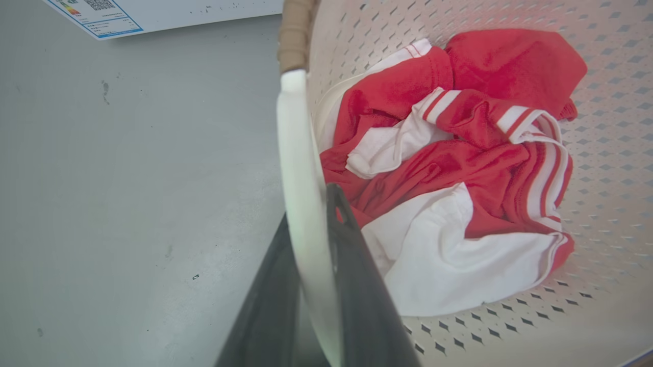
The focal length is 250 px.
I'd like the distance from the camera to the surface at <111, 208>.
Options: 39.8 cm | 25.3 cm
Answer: 39.8 cm
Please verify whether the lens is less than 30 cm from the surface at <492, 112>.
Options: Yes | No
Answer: Yes
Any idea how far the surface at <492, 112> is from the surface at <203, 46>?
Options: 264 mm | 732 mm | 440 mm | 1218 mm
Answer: 440 mm
